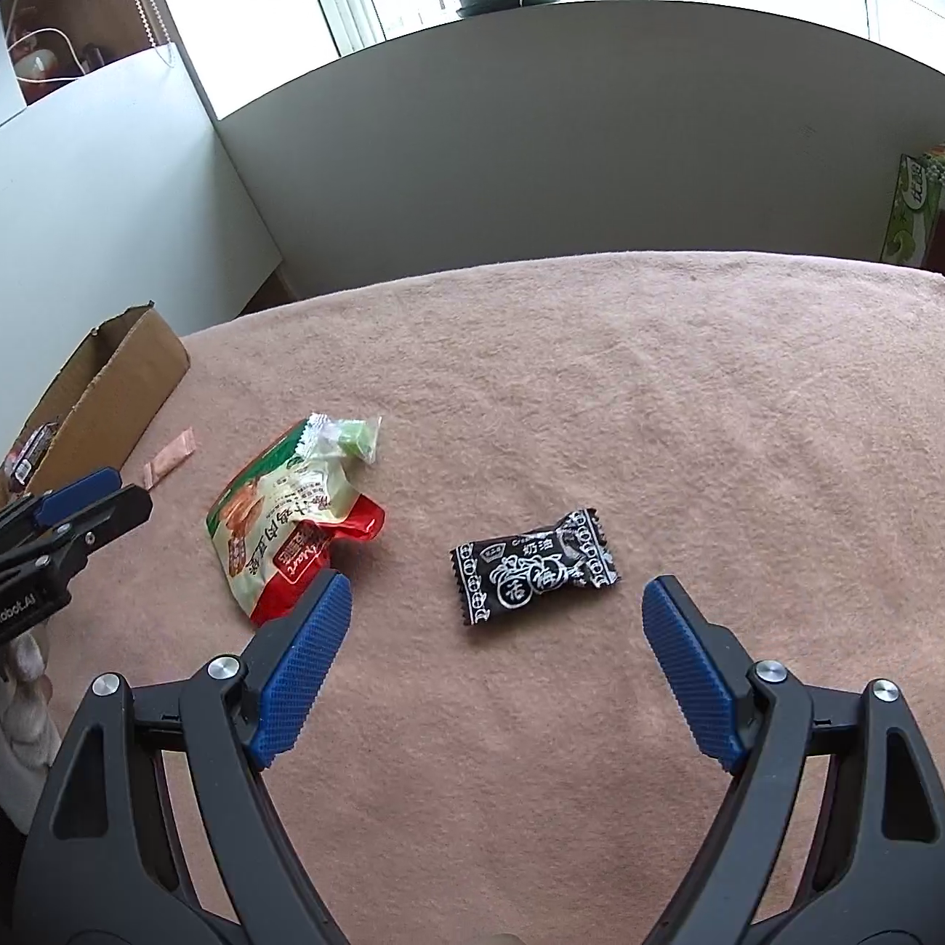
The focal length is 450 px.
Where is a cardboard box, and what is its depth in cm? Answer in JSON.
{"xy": [125, 368], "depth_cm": 23.3}
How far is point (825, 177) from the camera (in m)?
0.43
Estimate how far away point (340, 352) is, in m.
0.24
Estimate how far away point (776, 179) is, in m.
0.47
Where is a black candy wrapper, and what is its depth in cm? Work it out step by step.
Location: (500, 576)
Endpoints: (459, 586), (606, 543)
Apparent span = √((606 − 459)² + (586 − 543)²) = 153 px
Actual span ≈ 5.0 cm
Depth = focal length × actual span ÷ apparent span = 450 × 5.0 ÷ 153 = 14.7 cm
